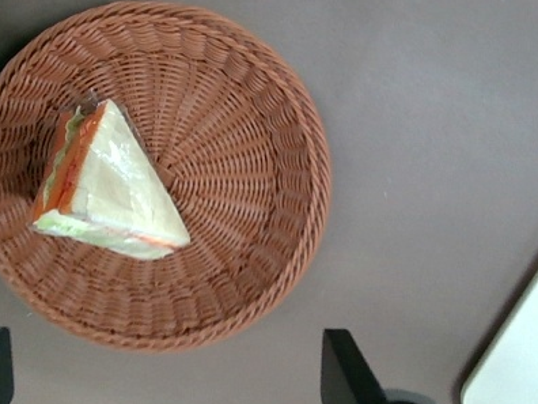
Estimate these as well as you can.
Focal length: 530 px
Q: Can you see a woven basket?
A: Yes.
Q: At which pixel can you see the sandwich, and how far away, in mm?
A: (106, 182), 380 millimeters
